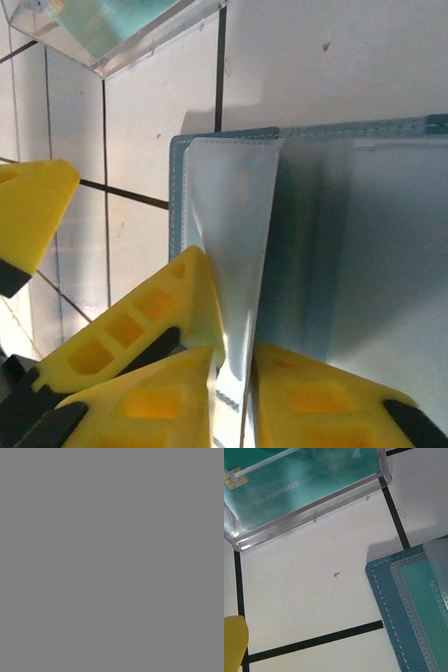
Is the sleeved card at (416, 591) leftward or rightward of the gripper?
right
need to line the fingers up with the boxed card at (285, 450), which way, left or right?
left
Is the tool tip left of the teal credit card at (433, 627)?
Yes
